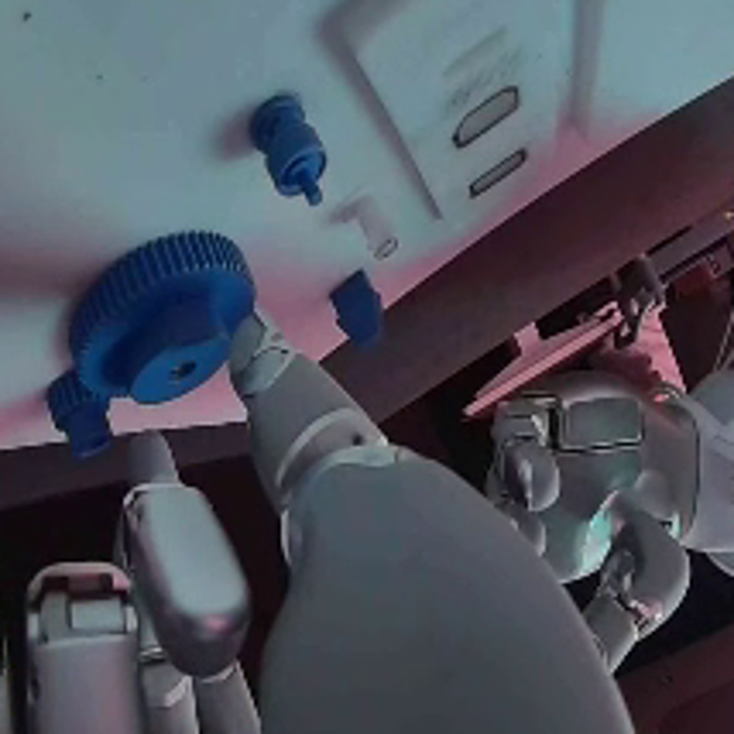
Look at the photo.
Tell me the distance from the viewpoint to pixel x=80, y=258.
0.103m
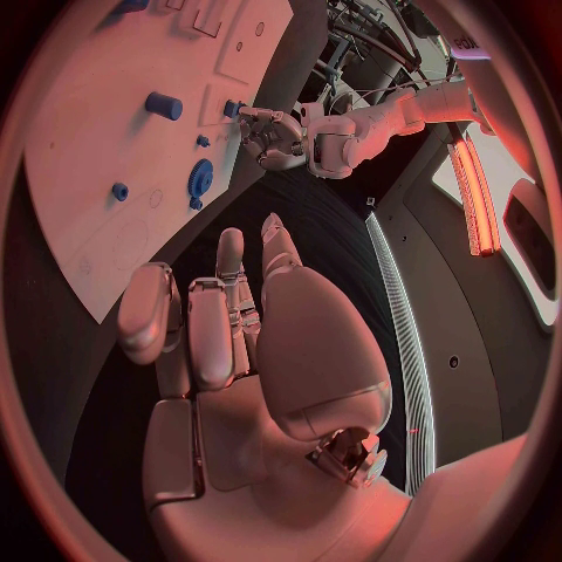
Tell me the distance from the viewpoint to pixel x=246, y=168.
0.478m
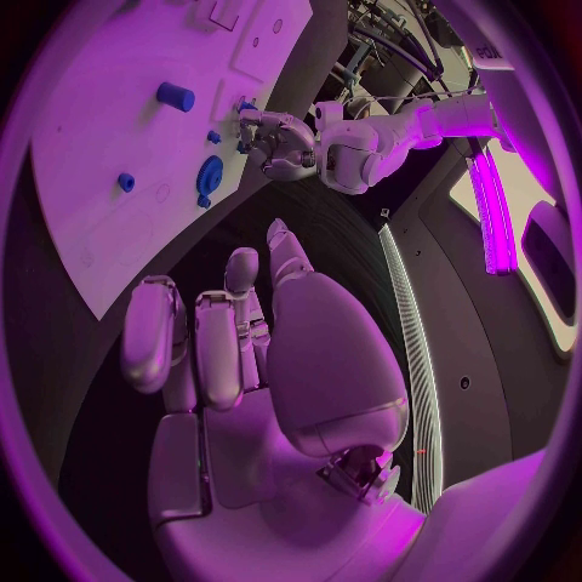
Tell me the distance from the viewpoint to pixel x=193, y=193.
0.238m
